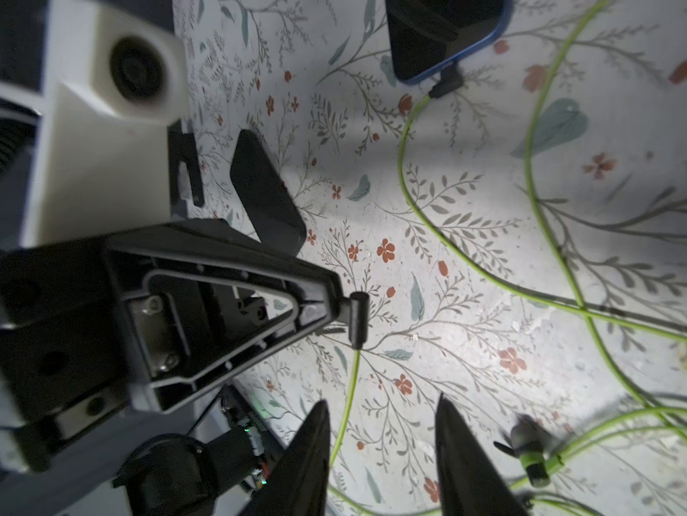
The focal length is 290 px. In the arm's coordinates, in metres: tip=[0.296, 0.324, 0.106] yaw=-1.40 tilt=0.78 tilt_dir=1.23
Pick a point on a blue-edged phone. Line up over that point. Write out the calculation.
Blue-edged phone: at (438, 31)
Spot straight below the gripper: (495, 333)
Gap right in the picture ~ -0.035 m
Gap up in the picture ~ 0.157 m
Picture right, in the arm's axes = (cos(yaw), sin(yaw)) = (cos(-1.40), sin(-1.40)) = (0.170, -0.985)
Picture up, in the arm's axes = (-sin(yaw), cos(yaw)) = (0.985, 0.170)
Move = gap right * picture right + gap up * picture up = -0.035 * (0.170, -0.985) + 0.157 * (0.985, 0.170) = (0.149, 0.061) m
Goal = tip + move = (0.296, 0.324) + (0.149, 0.061) = (0.445, 0.385) m
Length of the move = sqrt(0.149**2 + 0.061**2) = 0.161 m
Lined up before the move (within 0.02 m)? 0.161 >= 0.02, so no
